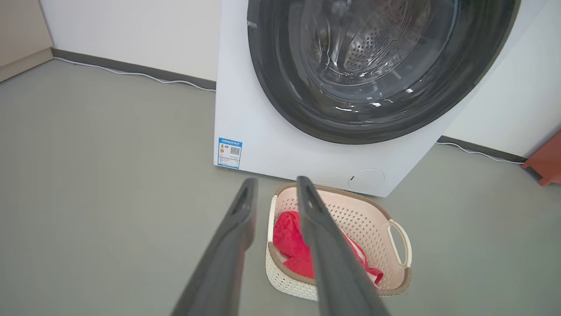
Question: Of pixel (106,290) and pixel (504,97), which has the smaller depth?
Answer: Pretty sure it's pixel (106,290).

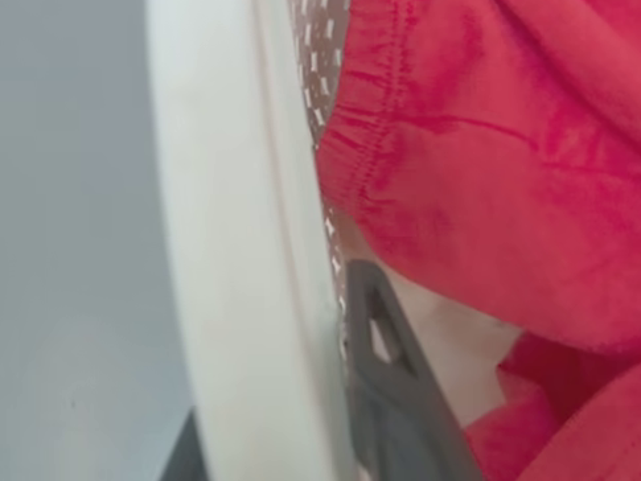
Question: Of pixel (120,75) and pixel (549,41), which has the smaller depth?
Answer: Pretty sure it's pixel (549,41).

